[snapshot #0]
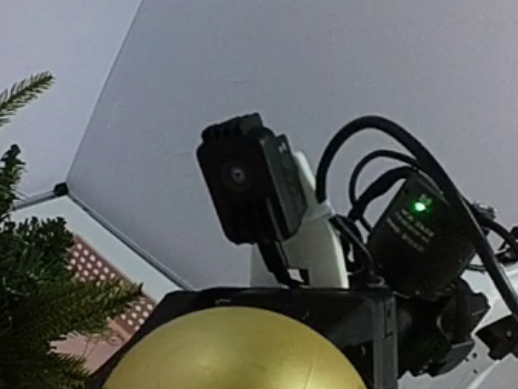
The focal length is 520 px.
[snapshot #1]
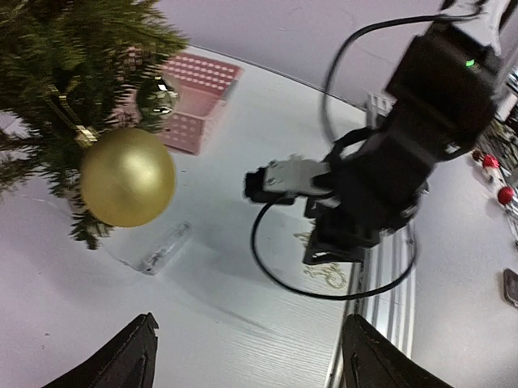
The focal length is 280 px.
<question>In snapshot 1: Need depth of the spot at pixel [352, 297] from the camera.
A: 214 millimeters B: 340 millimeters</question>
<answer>B</answer>
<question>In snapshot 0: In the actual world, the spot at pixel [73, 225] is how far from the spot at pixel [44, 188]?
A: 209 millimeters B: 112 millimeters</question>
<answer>B</answer>
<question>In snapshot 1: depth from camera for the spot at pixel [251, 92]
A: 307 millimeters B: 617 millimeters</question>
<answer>B</answer>
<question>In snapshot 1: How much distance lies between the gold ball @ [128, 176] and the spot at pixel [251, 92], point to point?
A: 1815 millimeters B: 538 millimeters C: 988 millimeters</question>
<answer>B</answer>
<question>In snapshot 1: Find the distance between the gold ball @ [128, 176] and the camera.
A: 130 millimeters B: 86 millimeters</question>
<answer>A</answer>
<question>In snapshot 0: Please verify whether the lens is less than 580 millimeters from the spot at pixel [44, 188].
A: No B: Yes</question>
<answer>A</answer>
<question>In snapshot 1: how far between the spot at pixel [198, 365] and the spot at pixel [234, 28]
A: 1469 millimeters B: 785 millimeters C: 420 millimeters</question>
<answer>B</answer>
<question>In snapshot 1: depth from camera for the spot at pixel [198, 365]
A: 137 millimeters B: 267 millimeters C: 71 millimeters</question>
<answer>B</answer>
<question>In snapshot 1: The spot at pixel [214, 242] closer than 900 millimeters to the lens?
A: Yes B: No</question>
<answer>A</answer>
